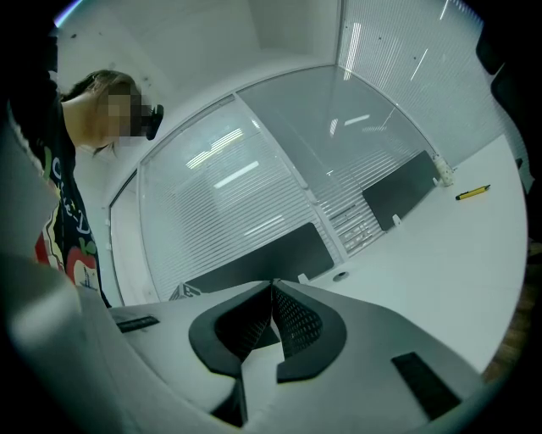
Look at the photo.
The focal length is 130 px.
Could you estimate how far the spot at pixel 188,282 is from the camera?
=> Approximately 59.7cm
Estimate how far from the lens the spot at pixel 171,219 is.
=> Approximately 74.2cm
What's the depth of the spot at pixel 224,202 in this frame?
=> Approximately 69.7cm
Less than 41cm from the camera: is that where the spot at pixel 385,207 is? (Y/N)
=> N
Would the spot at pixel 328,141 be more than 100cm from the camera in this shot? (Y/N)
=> N
